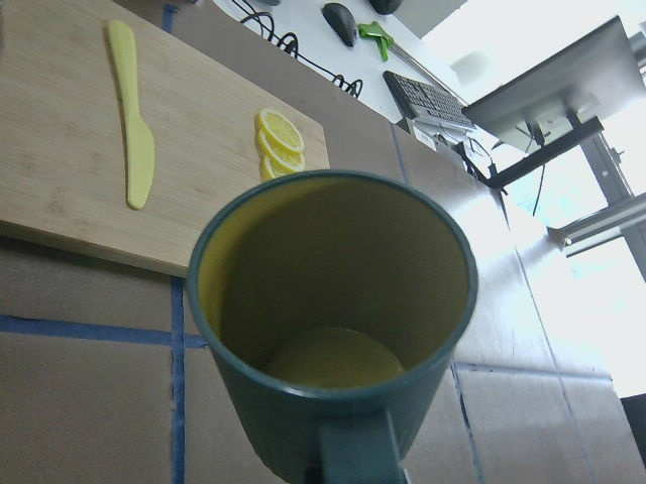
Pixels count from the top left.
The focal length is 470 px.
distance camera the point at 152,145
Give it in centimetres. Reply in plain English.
Maybe 36.4 centimetres.
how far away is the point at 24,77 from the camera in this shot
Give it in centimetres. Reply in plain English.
31.1 centimetres or so.
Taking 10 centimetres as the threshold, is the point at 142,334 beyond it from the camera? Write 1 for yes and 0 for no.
1
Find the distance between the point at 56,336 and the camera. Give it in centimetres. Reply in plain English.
27.5 centimetres.
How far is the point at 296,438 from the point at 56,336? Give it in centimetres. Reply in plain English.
Around 21.8 centimetres.
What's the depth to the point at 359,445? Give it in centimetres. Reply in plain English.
I'd estimate 10.0 centimetres.
